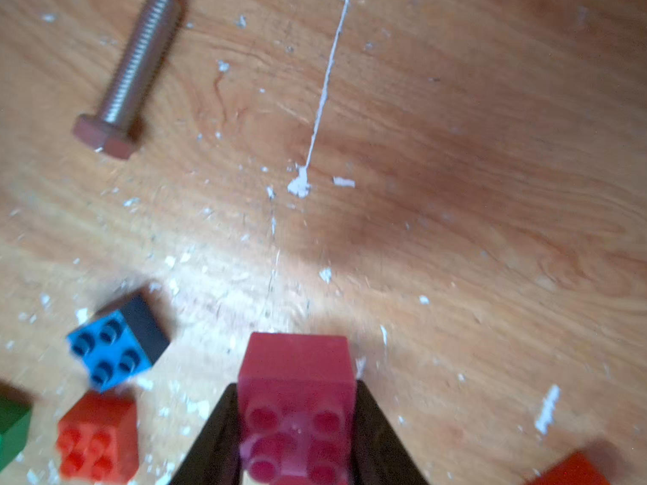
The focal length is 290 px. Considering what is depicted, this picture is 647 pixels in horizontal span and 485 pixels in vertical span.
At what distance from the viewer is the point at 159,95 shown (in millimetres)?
123

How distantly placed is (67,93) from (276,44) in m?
0.099

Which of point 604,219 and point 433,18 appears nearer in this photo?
point 433,18

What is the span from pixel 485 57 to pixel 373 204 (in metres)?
0.073

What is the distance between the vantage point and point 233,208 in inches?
5.35

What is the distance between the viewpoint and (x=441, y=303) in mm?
152

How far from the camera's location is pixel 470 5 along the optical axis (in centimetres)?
12.1

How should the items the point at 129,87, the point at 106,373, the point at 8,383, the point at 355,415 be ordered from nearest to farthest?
the point at 355,415 < the point at 129,87 < the point at 106,373 < the point at 8,383

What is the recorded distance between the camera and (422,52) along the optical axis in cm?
12.4

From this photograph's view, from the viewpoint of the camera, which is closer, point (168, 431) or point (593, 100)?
point (593, 100)

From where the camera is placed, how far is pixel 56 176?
12.8 centimetres

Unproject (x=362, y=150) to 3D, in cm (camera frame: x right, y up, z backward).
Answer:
(1.7, 3.9, -13.3)

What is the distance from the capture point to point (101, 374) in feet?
0.431

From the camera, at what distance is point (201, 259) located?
0.463 ft

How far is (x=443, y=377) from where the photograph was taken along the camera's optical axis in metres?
0.162

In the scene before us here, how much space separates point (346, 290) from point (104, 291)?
0.422 feet

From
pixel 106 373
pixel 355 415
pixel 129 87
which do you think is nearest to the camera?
pixel 355 415

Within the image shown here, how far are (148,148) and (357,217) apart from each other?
10.5 centimetres

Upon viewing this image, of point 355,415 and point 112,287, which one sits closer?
point 355,415

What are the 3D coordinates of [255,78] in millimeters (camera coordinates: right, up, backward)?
(-31, 68, -123)

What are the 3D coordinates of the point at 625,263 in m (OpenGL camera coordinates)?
(0.142, -0.009, -0.151)

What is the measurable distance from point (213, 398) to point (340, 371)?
12.0 cm

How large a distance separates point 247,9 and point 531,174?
14.3 cm
